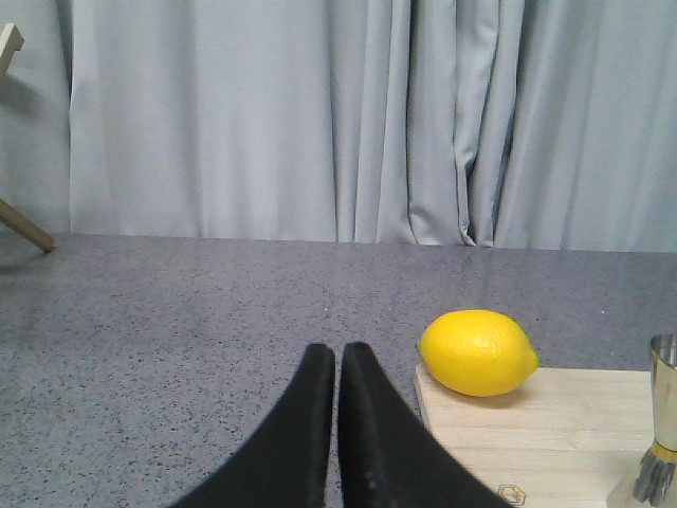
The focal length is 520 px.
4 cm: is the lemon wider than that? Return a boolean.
true

